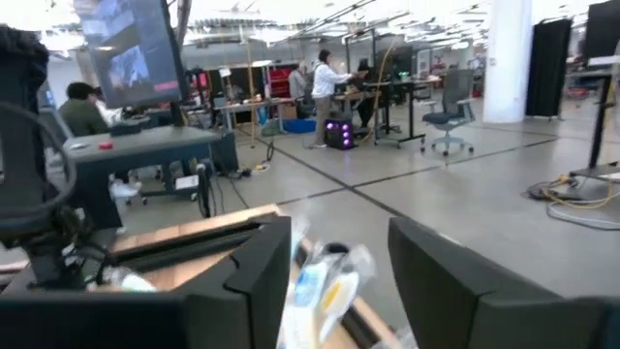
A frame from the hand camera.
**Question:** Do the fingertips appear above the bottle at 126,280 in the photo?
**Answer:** Yes.

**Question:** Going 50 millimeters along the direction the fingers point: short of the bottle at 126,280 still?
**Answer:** yes

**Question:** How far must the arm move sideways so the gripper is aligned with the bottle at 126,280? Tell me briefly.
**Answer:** For the bottle at 126,280: 153 millimeters left.

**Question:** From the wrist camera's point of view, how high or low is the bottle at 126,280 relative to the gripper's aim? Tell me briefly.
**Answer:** 105 millimeters down relative to the gripper axis.

